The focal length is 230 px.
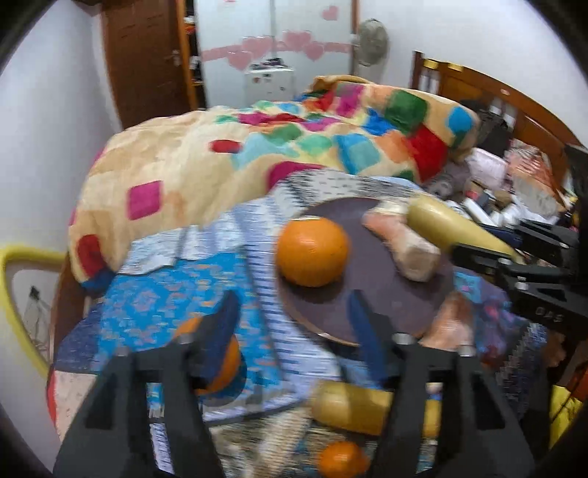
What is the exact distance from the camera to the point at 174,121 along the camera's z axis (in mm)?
673

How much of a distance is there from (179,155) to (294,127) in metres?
0.332

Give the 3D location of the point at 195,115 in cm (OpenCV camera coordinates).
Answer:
(-38.1, -46.7, 71.7)

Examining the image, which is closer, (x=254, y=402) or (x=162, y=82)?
(x=254, y=402)

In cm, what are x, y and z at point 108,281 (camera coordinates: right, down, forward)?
(-46.4, 11.1, 41.1)

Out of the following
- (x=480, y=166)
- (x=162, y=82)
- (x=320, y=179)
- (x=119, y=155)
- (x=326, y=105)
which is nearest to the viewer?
(x=320, y=179)

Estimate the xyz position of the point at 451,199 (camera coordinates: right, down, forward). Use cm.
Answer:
(53.1, -12.9, 62.3)

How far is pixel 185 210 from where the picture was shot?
394mm

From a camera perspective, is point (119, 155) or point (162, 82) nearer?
point (119, 155)

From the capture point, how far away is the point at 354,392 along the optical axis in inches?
4.78

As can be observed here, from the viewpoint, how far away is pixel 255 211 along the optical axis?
38.5 cm

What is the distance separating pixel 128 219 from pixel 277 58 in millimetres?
1642

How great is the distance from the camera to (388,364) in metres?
0.065

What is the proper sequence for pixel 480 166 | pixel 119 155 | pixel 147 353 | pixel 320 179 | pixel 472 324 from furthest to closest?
pixel 480 166, pixel 119 155, pixel 320 179, pixel 472 324, pixel 147 353

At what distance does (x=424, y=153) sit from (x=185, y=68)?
1801 mm

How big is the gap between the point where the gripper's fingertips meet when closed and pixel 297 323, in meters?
0.077

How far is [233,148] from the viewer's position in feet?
1.682

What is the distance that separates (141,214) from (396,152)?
0.617 metres

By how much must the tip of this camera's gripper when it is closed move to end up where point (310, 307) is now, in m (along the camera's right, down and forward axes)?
(0.014, 0.028, 0.064)

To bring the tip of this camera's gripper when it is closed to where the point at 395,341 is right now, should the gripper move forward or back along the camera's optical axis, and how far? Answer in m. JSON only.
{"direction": "back", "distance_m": 0.059}

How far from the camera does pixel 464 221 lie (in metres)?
0.146

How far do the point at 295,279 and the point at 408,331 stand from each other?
0.109 m

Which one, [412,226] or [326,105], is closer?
[412,226]

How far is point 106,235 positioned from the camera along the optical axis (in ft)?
1.287

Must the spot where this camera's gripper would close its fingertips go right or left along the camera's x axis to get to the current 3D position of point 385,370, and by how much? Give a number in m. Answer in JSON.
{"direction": "right", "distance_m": 0.031}

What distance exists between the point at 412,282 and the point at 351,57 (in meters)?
2.271

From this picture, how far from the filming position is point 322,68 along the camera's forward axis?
1.634 meters
